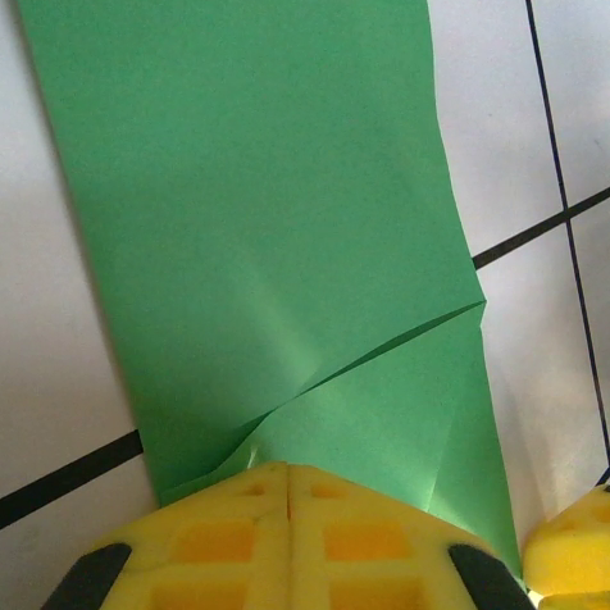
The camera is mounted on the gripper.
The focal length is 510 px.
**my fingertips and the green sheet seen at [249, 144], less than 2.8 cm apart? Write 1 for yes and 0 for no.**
0

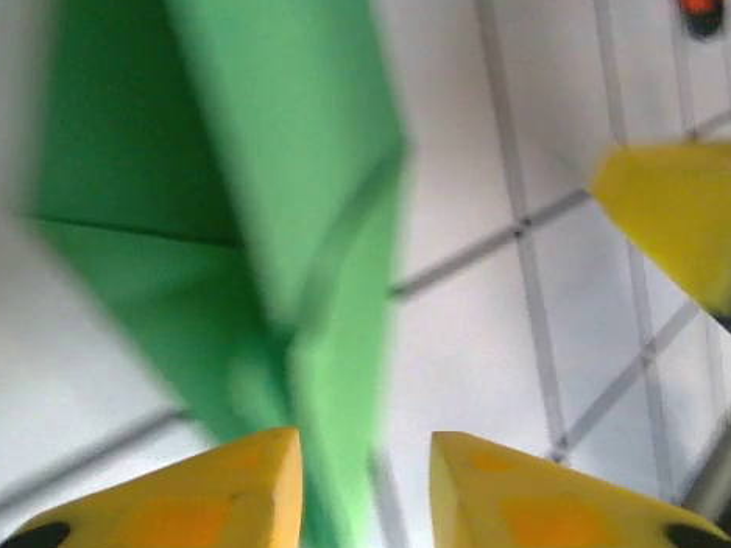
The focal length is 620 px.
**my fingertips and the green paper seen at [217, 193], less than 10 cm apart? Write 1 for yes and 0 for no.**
1

